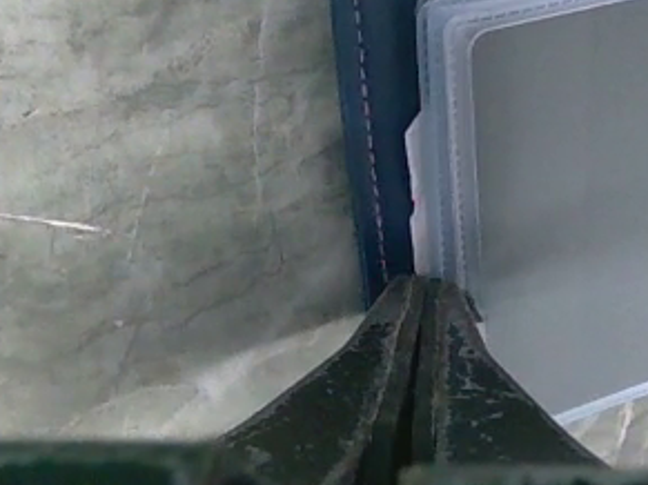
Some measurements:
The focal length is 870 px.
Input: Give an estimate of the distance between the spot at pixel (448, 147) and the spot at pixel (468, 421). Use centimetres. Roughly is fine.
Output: 6
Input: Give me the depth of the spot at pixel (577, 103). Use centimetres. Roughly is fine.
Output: 13
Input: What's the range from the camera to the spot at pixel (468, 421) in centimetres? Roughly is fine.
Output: 9
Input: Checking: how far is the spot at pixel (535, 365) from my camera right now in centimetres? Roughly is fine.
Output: 16
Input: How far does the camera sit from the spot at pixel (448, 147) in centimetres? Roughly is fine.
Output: 13
